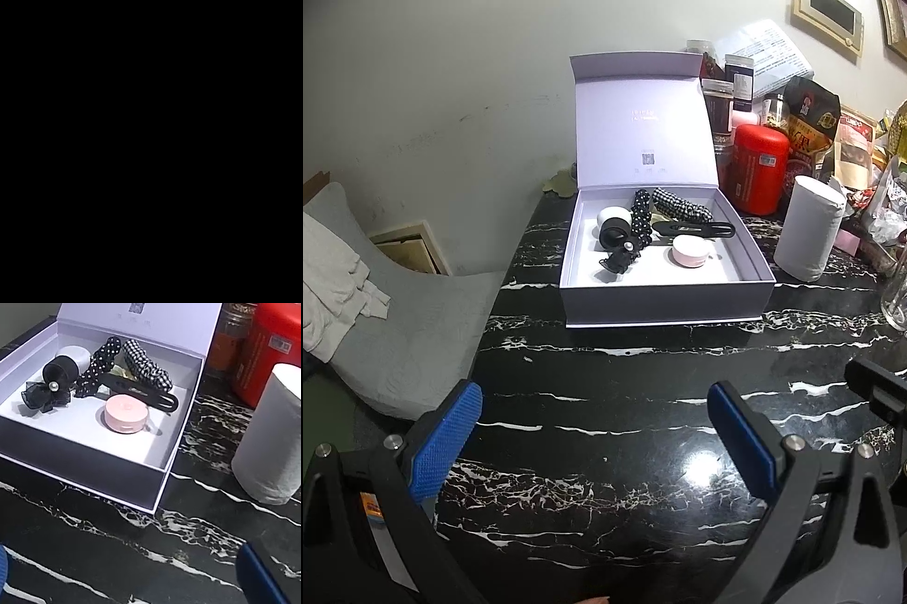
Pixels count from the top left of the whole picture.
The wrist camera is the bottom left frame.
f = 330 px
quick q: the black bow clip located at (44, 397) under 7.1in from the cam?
no
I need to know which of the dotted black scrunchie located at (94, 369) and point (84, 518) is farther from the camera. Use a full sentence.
For the dotted black scrunchie located at (94, 369) versus point (84, 518), the deeper object is the dotted black scrunchie located at (94, 369).
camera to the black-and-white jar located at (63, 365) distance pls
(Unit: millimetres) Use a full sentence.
Relative to the camera, the black-and-white jar located at (63, 365) sits at a depth of 378mm.
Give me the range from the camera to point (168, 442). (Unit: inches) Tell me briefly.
The camera sees point (168, 442) at a depth of 14.7in.
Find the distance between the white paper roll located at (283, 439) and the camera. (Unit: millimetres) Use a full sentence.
The white paper roll located at (283, 439) has a depth from the camera of 284mm.
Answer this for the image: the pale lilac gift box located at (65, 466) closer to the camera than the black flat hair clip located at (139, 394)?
yes
